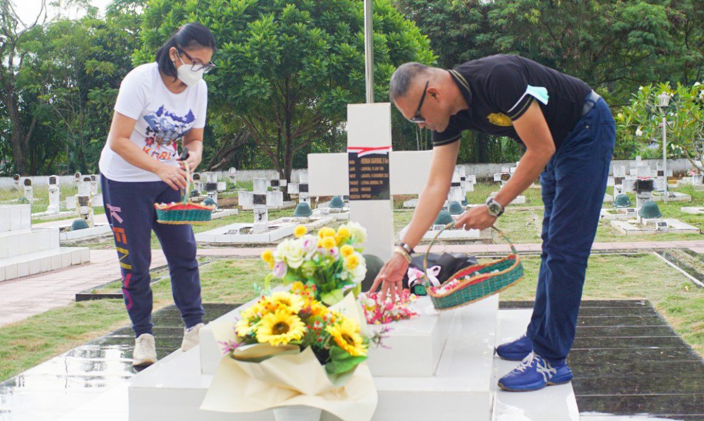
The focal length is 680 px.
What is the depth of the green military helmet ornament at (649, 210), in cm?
1064.8
